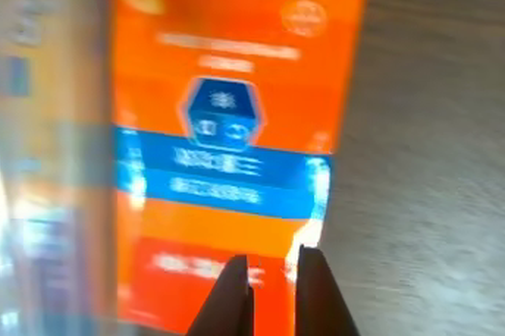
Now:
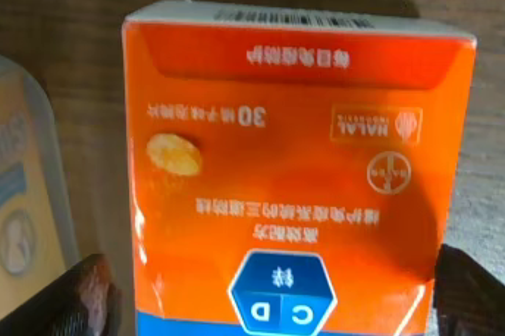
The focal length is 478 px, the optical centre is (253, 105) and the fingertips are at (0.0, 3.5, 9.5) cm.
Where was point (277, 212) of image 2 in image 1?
[220, 46]
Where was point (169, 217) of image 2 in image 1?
[140, 47]
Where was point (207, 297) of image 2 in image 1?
[166, 113]
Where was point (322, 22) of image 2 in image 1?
out of view
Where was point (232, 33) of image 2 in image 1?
out of view
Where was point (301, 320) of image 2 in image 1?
[236, 136]
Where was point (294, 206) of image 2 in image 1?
[233, 42]
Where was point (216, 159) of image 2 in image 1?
[176, 1]
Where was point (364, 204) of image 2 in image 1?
[287, 43]
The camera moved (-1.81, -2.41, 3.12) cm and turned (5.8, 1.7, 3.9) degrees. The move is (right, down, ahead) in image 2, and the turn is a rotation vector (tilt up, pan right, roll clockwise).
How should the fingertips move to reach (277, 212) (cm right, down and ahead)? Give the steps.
Same point in image 1: (220, 46)
Lens distortion: small
Without the rotation = (220, 46) rotated by (-5.8, -1.7, -3.9) degrees = (204, 97)
Shift in y = 97 - 212 = -115 px
Pixels from centre = 97 - 105 = -8 px
Depth = (focal length * move down - pixels from centre * move ahead) / shift = (478 * (-2.41) - (-8) * 3.12) / (-115) = (-1151.98 - (-24.96)) / (-115) = -1127.02 / (-115) = 9.8 cm
Right of the camera = (x - centre x) * depth / focal length = (277 - 253) * 9.8 / 478 = 0.5 cm
Down from the camera = (y - centre y) * depth / focal length = (212 - 105) * 9.8 / 478 = 2.2 cm
From the fingertips = (right, down, depth) - fingertips = (0.5, 2.2, 9.8) - (0.0, 3.5, 9.5) = (0.5, -1.3, 0.3) cm
Is that point where the fingertips would close? maybe
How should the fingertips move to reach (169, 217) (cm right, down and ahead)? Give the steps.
Same point in image 1: (140, 47)
Lens distortion: small
Without the rotation = (140, 47) rotated by (-5.8, -1.7, -3.9) degrees = (124, 104)
Shift in y = 104 - 217 = -113 px
Pixels from centre = 104 - 105 = -1 px
Depth = (focal length * move down - pixels from centre * move ahead) / shift = (478 * (-2.41) - (-1) * 3.12) / (-113) = (-1151.98 - (-3.12)) / (-113) = -1148.86 / (-113) = 10.2 cm
Right of the camera = (x - centre x) * depth / focal length = (169 - 253) * 10.2 / 478 = -1.8 cm
Down from the camera = (y - centre y) * depth / focal length = (217 - 105) * 10.2 / 478 = 2.4 cm
From the fingertips = (right, down, depth) - fingertips = (-1.8, 2.4, 10.2) - (0.0, 3.5, 9.5) = (-1.8, -1.1, 0.7) cm
Is that point where the fingertips would close? maybe
